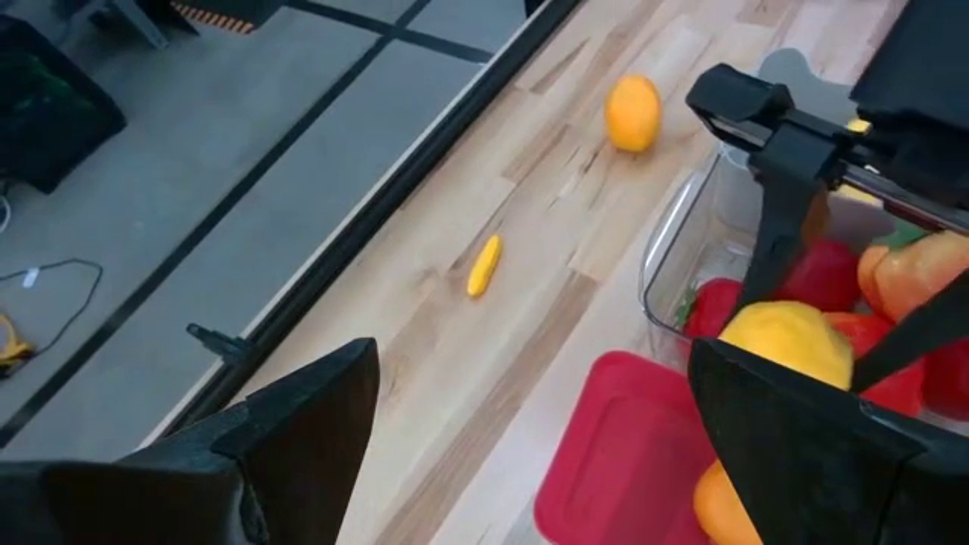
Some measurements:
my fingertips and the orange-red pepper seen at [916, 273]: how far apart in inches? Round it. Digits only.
11
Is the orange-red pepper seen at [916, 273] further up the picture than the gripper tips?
yes
